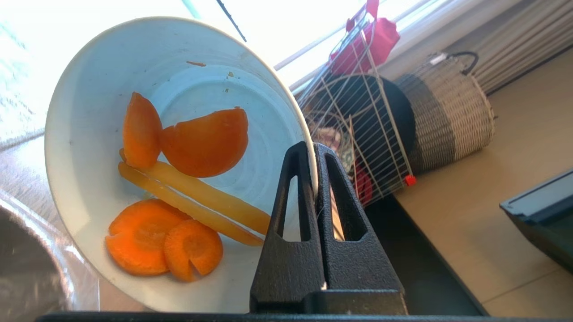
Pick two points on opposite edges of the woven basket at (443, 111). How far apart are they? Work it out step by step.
Physical size: about 37.5 cm
Edge pixels: (428, 58), (458, 160)
Size in pixels = sqrt((458 - 428)^2 + (160 - 58)^2) = 106 px
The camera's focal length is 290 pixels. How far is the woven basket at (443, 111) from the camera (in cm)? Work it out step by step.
Distance from the camera = focal length * physical size / size in pixels = 290 * 37.5 / 106 = 102.6 cm
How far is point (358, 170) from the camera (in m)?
1.011
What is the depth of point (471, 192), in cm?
90.7
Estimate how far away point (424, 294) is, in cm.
79.0
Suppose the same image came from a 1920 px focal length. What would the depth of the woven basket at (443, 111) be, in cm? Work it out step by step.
Distance from the camera = focal length * physical size / size in pixels = 1920 * 37.5 / 106 = 679.2 cm
